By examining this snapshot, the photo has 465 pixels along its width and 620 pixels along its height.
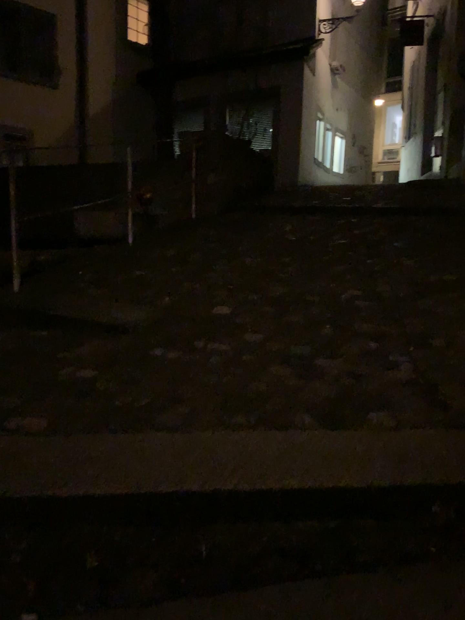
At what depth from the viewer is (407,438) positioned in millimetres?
1633

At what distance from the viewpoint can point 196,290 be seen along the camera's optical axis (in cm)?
300

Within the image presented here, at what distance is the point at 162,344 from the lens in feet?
7.64

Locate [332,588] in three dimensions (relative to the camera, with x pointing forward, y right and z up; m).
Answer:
(1.14, 0.22, -0.63)

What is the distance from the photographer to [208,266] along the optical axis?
346 cm

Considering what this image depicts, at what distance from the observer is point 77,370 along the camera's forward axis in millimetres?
2061

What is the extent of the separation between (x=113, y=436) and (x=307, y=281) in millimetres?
1904

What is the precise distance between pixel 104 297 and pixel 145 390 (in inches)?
45.0

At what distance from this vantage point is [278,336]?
2.41 m

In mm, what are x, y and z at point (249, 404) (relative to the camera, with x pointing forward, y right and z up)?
(1807, 63, -355)

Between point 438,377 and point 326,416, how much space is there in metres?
0.58

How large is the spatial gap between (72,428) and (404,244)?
3.18 m

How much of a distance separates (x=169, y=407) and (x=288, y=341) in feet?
2.54

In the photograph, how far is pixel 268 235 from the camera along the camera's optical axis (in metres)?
4.36

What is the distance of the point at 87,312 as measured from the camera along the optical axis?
271 cm

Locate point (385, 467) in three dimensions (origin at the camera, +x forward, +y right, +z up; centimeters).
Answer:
(148, 44, -47)

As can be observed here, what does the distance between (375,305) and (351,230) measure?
6.30 ft

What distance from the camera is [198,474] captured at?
1.41 m
